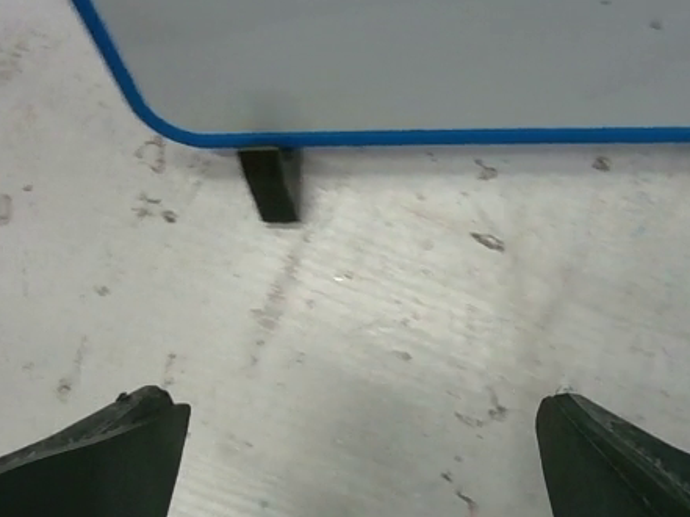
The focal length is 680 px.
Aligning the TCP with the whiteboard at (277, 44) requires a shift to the left.
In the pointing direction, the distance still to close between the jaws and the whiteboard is 91 millimeters.
